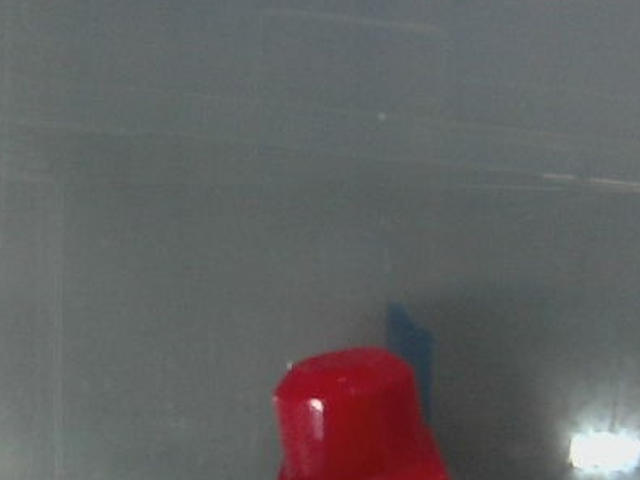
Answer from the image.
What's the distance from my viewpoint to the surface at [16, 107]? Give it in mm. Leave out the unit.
157
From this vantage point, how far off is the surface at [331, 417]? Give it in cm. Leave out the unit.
12.8
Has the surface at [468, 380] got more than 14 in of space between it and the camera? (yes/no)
no
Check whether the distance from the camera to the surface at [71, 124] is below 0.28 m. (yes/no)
yes
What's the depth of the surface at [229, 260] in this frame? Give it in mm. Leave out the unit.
158
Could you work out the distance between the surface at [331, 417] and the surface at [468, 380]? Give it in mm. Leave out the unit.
42
